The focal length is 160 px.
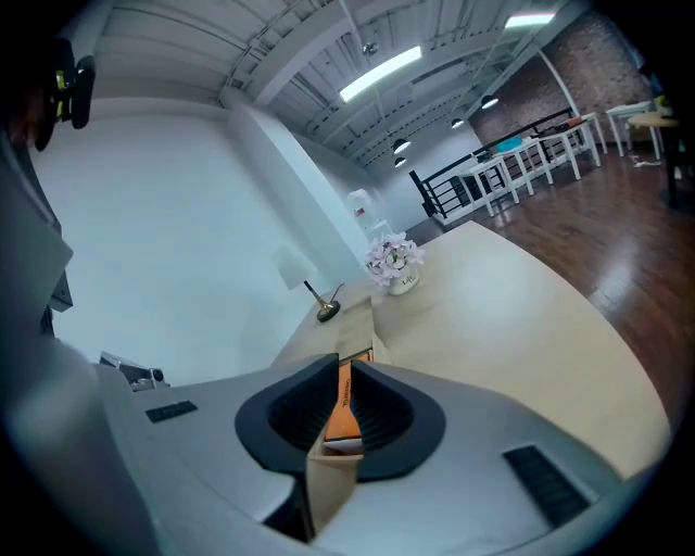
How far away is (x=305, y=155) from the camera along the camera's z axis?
1395mm

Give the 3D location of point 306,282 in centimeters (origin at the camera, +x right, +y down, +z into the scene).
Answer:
(-17.8, 3.1, 74.1)

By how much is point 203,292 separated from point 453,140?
19.724ft

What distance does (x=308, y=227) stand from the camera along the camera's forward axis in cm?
126.5

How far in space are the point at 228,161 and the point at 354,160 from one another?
4.611m

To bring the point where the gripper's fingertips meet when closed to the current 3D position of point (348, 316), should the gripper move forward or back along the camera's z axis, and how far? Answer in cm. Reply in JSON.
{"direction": "forward", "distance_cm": 38.9}

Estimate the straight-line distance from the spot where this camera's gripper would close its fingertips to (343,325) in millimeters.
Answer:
368

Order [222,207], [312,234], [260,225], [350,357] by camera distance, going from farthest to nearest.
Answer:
[312,234] > [260,225] > [222,207] > [350,357]

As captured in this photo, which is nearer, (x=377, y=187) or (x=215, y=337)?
(x=215, y=337)

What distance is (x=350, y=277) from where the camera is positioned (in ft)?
4.427

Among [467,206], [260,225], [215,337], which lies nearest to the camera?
[215,337]

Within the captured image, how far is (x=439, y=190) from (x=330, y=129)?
2713mm

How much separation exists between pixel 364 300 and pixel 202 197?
3.365ft

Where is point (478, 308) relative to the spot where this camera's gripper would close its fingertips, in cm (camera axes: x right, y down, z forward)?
(29.8, 1.9, 19.2)

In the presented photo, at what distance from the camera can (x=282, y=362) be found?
645mm

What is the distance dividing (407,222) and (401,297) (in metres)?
4.988

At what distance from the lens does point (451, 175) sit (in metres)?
3.094

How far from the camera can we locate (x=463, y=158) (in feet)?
6.979

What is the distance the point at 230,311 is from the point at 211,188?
752mm

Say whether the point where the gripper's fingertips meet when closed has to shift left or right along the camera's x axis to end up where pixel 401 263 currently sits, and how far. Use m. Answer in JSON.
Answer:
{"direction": "right", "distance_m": 0.168}

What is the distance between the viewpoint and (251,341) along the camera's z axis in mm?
671

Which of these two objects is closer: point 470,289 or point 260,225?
point 470,289

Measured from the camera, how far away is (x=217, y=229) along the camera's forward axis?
72.9cm

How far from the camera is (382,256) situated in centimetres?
48.3

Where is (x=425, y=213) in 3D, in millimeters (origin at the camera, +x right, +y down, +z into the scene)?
(2453, -1936, 4589)

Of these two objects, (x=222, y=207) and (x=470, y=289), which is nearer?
(x=470, y=289)

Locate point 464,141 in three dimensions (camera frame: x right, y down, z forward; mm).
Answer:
(3316, -3760, 3204)
